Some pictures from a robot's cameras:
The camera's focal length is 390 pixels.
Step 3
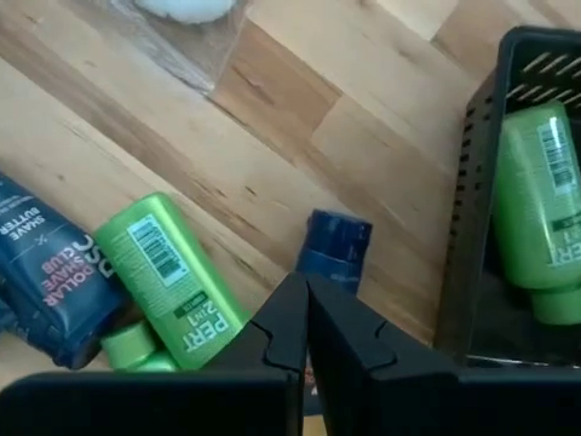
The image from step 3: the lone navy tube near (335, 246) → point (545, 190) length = 3.7 in
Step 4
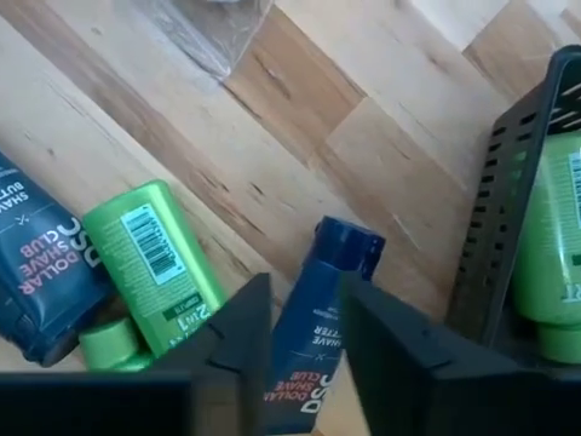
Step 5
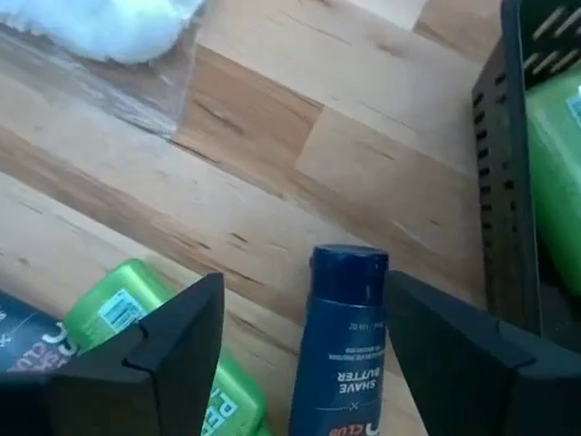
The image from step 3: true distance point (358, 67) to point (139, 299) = 5.9 in
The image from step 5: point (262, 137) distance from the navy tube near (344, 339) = 3.4 in
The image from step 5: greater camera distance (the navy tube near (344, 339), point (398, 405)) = Point (398, 405)
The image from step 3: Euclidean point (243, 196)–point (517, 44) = 5.0 in
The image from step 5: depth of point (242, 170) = 6.5 in
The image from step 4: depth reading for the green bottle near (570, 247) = 6.6 in
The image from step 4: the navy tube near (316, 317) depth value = 6.4 in
